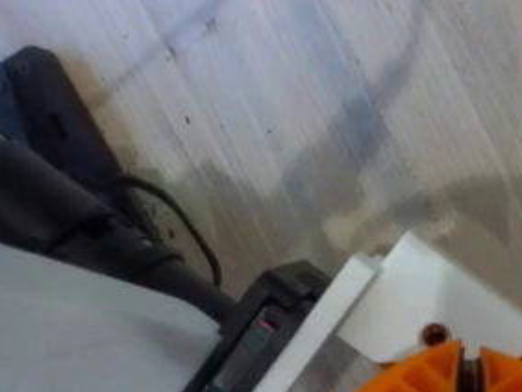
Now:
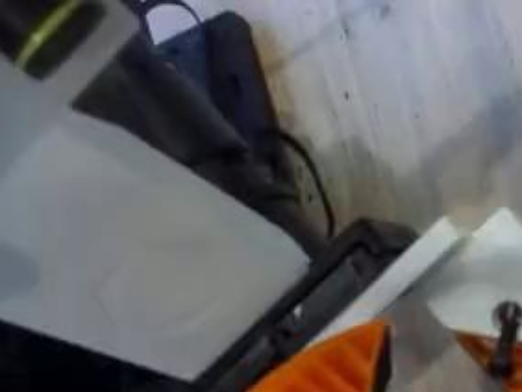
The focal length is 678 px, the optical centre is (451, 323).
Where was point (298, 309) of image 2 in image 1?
[218, 380]
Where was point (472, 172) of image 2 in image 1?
[340, 179]
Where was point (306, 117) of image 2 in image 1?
[147, 149]
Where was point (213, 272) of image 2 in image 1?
[120, 365]
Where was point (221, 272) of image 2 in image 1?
[128, 363]
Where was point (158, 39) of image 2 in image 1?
out of view
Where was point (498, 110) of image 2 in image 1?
[353, 112]
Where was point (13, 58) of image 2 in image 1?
out of view
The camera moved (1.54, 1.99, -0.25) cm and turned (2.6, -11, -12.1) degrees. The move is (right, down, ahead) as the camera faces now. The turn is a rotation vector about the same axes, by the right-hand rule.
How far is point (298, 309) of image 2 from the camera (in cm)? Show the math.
Same point in image 1: (218, 380)
Lens distortion: small
With the camera's turn undone = (218, 380) rotated by (-2.6, 11, 12.1) degrees = (345, 373)
Shift in y = 373 - 309 = 64 px
Pixels from centre = 373 - 323 = 50 px
Depth = (focal length * move down - pixels from centre * move ahead) / shift = (678 * 1.99 - 50 * (-0.25)) / 64 = (1349.22 - (-12.5)) / 64 = 1361.72 / 64 = 21.3 cm
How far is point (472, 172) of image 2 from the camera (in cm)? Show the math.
Same point in image 1: (340, 179)
Lens distortion: small
With the camera's turn undone = (340, 179) rotated by (-2.6, 11, 12.1) degrees = (499, 206)
Shift in y = 206 - 172 = 34 px
Pixels from centre = 206 - 323 = -117 px
Depth = (focal length * move down - pixels from centre * move ahead) / shift = (678 * 1.99 - (-117) * (-0.25)) / 34 = (1349.22 - 29.25) / 34 = 1319.97 / 34 = 38.8 cm
